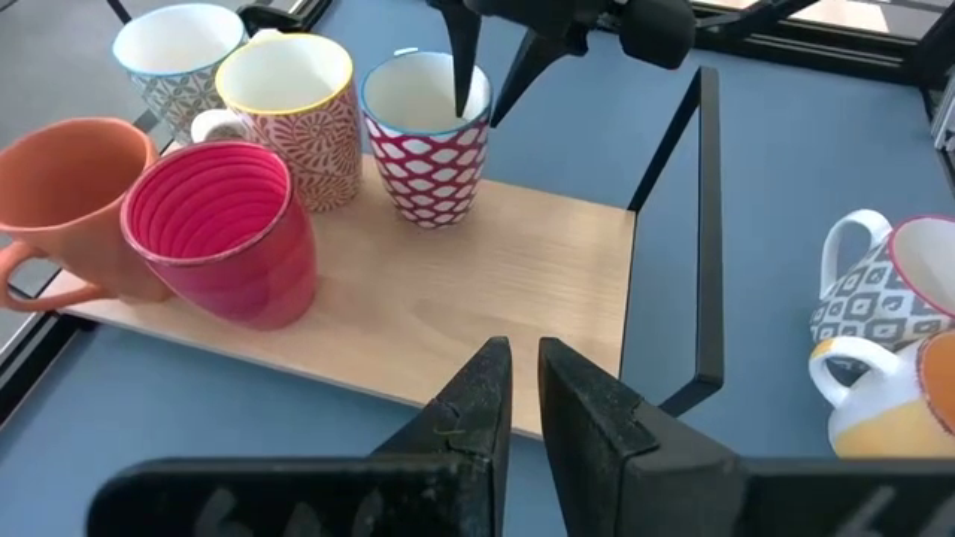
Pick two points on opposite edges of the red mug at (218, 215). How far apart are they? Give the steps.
Physical size ≈ 11.9 cm
Opposite edges: (162, 159), (308, 306)
Apparent size = √((308 − 162)² + (306 − 159)²) = 207 px
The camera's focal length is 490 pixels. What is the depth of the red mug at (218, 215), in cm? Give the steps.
Distance = focal length × physical size ÷ apparent size = 490 × 11.9 ÷ 207 = 28.2 cm
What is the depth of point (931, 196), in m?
0.485
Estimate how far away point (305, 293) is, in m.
0.314
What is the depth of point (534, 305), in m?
0.347
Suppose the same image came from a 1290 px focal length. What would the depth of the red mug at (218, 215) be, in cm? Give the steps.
Distance = focal length × physical size ÷ apparent size = 1290 × 11.9 ÷ 207 = 74.2 cm
